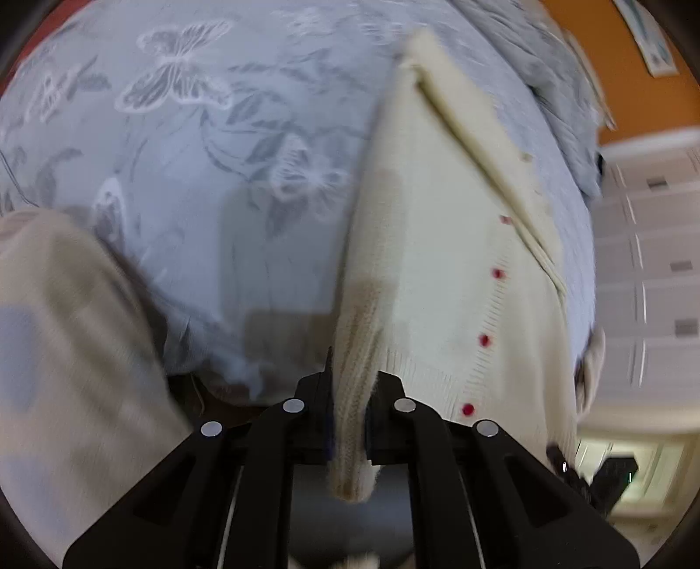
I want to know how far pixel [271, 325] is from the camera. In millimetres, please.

169

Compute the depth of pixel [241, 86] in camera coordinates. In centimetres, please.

15.6

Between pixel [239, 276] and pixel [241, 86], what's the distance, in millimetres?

151

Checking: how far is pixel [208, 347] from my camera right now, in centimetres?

16.1

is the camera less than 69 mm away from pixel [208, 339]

No

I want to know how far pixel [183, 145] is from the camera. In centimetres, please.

13.8

